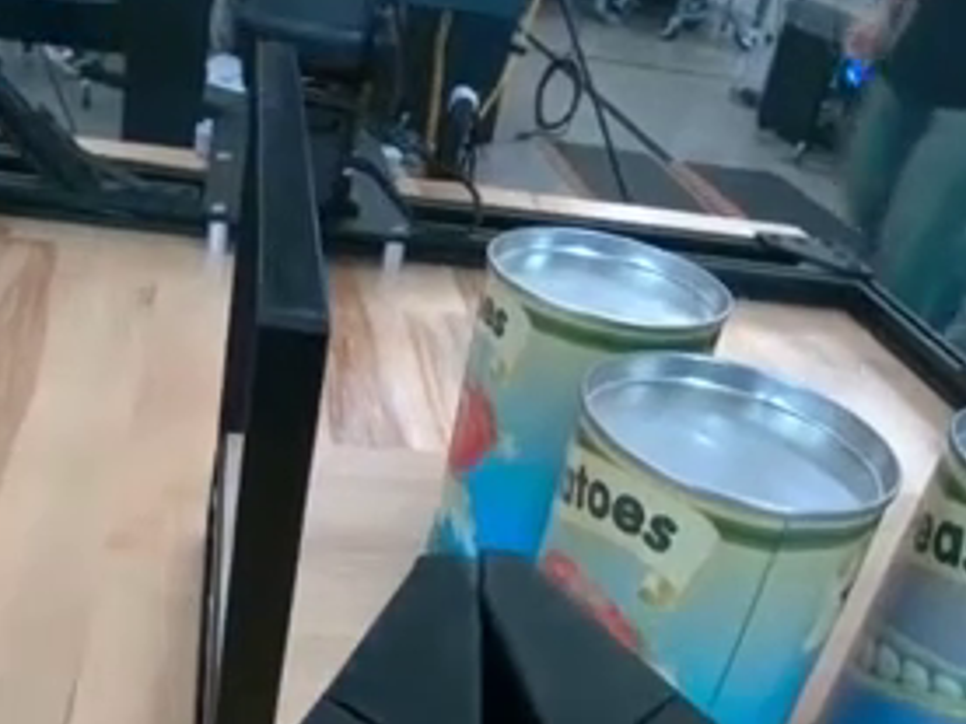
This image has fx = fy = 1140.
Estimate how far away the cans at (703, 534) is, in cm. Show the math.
True size: about 6.3 cm
Edges: (562, 474), (848, 597)
Size in the image = sqrt((848 - 562)^2 + (597 - 474)^2) = 311 px
Depth = focal length * true size / size in the image = 1140 * 6.3 / 311 = 23.1 cm
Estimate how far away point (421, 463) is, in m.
0.404
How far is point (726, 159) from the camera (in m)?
3.918
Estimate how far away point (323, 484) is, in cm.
38.4
